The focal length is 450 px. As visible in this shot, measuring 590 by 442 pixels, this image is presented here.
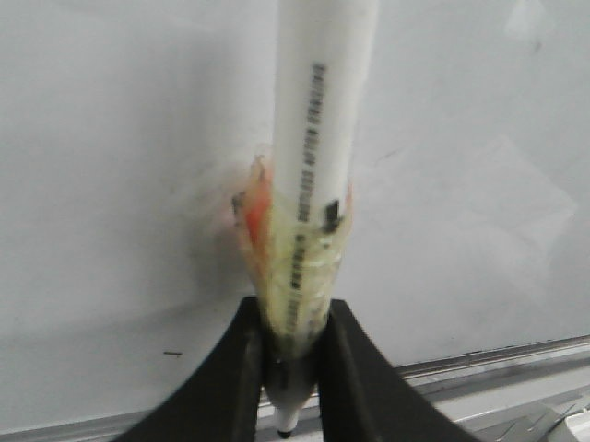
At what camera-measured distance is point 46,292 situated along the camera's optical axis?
0.093 meters

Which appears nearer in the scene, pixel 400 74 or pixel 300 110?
pixel 300 110

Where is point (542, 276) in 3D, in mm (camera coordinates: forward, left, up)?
(170, -92, -28)

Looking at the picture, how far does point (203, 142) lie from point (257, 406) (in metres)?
0.051

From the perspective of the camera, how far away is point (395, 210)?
11.5 centimetres

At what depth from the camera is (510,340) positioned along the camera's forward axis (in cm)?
19.2

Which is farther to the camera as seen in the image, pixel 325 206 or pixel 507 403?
pixel 507 403

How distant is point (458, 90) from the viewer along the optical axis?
3.97 inches

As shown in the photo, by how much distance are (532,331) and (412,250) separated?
0.348 ft

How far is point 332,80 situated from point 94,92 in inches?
1.56

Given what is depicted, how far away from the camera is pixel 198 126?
8.7cm

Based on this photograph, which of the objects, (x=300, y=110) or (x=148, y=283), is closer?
(x=300, y=110)

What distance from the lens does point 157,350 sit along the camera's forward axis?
115 millimetres

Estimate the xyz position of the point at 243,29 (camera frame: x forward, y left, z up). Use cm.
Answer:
(8.0, 0.9, 3.0)

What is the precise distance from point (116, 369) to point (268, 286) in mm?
51

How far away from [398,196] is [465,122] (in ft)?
0.076

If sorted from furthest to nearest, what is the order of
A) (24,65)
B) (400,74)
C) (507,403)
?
(507,403), (400,74), (24,65)

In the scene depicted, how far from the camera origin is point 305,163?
2.91 inches

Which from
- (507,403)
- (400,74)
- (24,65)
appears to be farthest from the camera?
(507,403)

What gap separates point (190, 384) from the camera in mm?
75

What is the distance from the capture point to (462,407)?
214mm

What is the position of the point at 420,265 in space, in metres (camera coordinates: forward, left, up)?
(0.134, -0.037, -0.019)

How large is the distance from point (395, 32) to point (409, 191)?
41mm
